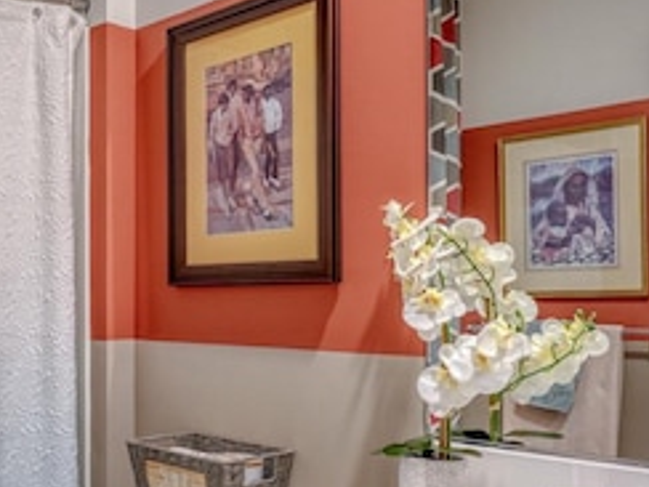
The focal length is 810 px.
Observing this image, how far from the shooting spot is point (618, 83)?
1.37 m

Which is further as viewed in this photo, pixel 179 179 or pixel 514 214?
pixel 179 179

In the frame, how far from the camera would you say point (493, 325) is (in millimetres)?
1310

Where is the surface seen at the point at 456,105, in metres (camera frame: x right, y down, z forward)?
(0.21, -0.23, 1.50)

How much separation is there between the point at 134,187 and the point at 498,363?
109cm

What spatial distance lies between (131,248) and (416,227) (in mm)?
881

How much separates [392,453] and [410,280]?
286mm

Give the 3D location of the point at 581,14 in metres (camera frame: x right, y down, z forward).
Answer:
(0.38, -0.35, 1.42)

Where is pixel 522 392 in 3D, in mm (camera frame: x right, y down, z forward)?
(302, 242, 1370)

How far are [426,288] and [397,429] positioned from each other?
302mm

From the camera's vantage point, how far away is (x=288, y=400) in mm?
1653

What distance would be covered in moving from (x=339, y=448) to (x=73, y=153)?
3.15 ft

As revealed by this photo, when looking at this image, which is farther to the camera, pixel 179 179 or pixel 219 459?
pixel 179 179

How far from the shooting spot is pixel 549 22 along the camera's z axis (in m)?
1.44

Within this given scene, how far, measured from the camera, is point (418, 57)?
4.96ft

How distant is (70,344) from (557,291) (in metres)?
1.07

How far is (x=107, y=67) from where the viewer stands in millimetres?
1968

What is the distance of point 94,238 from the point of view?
1.96 meters

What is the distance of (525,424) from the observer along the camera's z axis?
1378 mm

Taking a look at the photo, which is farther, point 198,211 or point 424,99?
point 198,211

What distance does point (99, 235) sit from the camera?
196 cm
